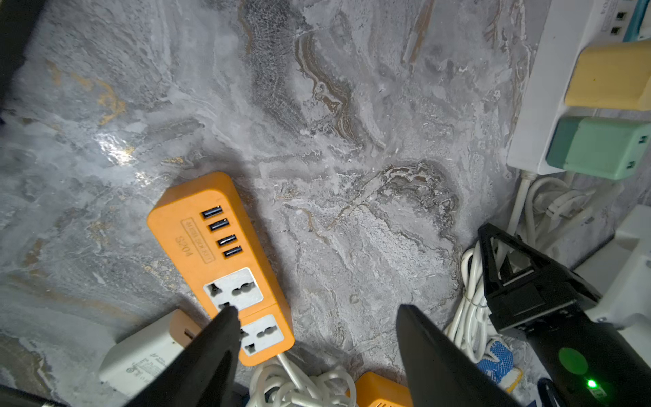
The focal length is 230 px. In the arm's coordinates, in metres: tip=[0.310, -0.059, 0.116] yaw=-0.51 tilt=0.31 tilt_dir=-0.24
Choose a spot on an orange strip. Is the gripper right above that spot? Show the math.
Orange strip: at (219, 268)
Spot straight below the gripper: (282, 207)
Error right in the picture ≈ -0.049 m
Error up in the picture ≈ -0.025 m
Picture right, in the arm's axes = (cos(yaw), sin(yaw)) = (cos(-0.51), sin(-0.51)) = (0.873, -0.488)
Picture up, in the arm's axes = (-sin(yaw), cos(yaw)) = (0.488, 0.873)
Move = error right * picture right + error up * picture up = -0.049 * (0.873, -0.488) + (-0.025) * (0.488, 0.873) = (-0.055, 0.002) m
Goal = tip + move = (0.310, -0.059) + (-0.055, 0.002) = (0.255, -0.057) m
Length of the move = sqrt((-0.055)^2 + 0.002^2) = 0.055 m
Lined up (within 0.02 m)? 0.055 >= 0.02, so no
